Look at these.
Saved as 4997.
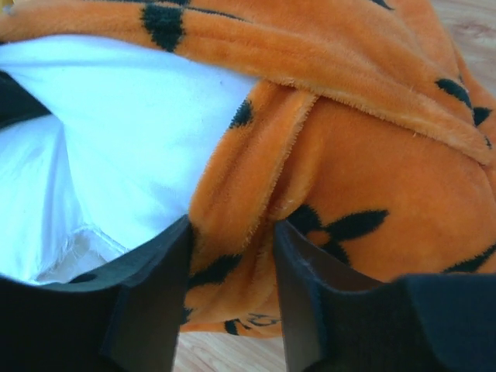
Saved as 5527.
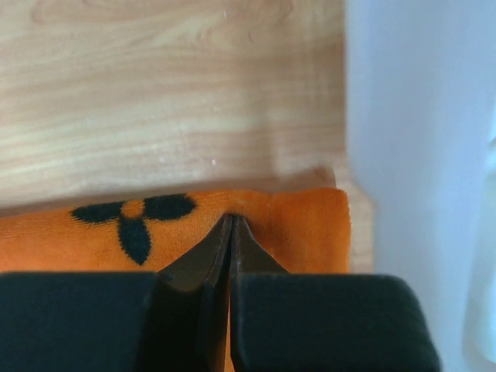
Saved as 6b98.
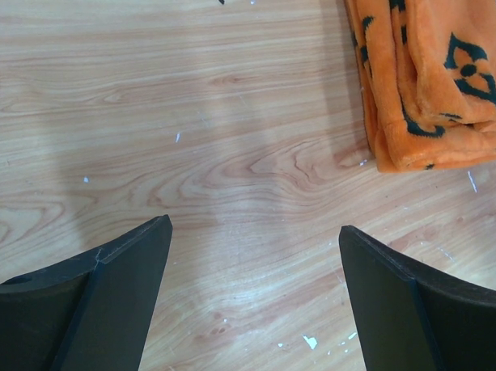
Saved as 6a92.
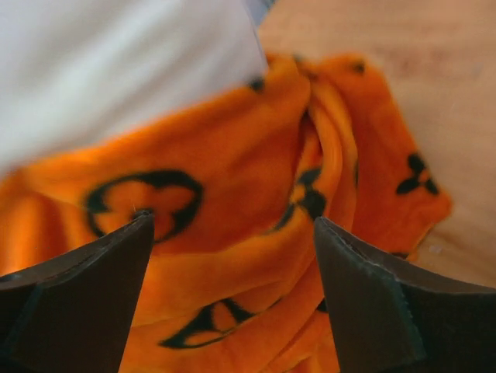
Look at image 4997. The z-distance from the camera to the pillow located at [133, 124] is 5.3 in.
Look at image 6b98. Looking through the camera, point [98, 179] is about 7.9 in away.
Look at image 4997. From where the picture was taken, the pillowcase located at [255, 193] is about 4.9 in away.
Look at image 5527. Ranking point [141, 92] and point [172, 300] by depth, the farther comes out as point [141, 92].
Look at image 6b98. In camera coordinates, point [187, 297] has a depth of 8.5 in.
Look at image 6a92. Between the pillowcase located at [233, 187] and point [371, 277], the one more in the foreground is point [371, 277].
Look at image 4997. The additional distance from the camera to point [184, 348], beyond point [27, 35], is 8.4 in.
